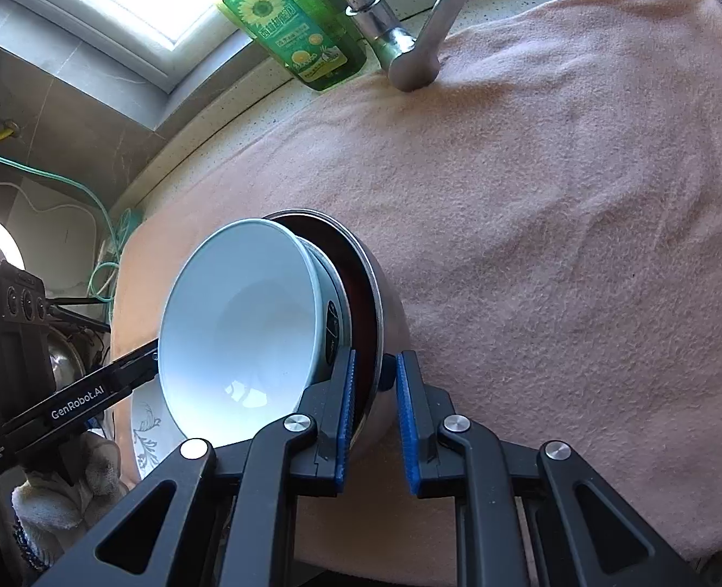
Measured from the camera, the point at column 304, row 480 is 69 millimetres away.
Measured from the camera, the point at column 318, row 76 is 331 millimetres away.
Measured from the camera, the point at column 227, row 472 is 69 millimetres away.
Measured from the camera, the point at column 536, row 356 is 161 millimetres away.
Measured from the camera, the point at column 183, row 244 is 378 millimetres away.
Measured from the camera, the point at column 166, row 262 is 395 millimetres away.
